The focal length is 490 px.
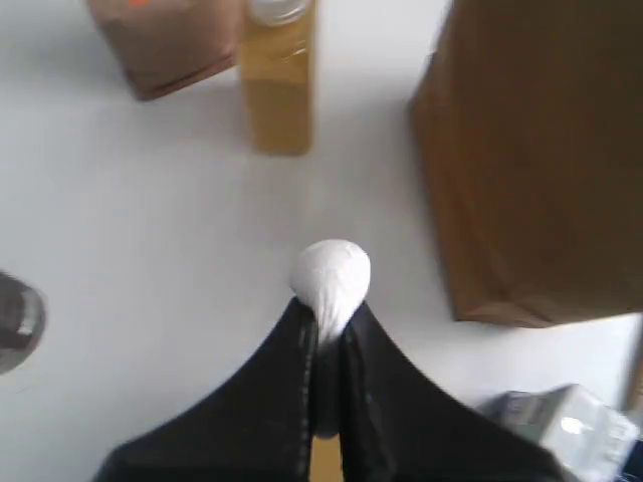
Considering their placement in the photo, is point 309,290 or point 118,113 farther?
point 118,113

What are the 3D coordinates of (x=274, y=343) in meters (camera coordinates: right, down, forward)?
(-0.008, 0.023, 0.092)

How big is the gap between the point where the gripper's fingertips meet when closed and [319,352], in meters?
0.024

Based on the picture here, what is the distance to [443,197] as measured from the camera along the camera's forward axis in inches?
15.54

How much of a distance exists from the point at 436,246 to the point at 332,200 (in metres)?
0.099

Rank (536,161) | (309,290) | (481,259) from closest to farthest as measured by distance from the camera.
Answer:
(309,290) < (536,161) < (481,259)

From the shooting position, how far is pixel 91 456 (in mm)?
367

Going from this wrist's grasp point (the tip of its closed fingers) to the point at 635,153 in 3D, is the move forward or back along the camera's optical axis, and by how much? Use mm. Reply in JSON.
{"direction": "forward", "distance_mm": 113}

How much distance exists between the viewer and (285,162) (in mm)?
455

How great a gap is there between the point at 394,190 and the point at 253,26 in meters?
0.187

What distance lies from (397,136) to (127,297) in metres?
0.277

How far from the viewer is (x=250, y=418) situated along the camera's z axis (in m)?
0.066

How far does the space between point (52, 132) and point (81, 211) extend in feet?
0.296

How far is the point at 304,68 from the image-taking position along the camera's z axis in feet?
1.142

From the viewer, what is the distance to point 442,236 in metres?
0.405

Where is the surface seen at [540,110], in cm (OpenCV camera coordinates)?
(12.3, -6.1, 27.9)

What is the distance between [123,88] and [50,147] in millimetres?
86

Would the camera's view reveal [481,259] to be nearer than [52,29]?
Yes

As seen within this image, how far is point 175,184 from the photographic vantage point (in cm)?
44.7

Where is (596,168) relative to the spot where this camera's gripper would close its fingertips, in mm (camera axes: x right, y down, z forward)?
(139, -60, 135)

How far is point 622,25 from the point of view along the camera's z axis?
0.721ft

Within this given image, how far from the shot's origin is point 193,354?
392 millimetres

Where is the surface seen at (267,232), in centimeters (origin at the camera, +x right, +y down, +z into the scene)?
(-4.6, 1.1, 43.0)

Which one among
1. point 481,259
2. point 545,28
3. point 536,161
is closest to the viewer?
point 545,28

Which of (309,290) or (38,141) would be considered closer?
(309,290)

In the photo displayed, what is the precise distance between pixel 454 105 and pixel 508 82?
61 millimetres

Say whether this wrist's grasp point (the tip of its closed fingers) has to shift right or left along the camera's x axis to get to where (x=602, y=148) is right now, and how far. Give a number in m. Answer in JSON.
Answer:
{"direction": "right", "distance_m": 0.139}
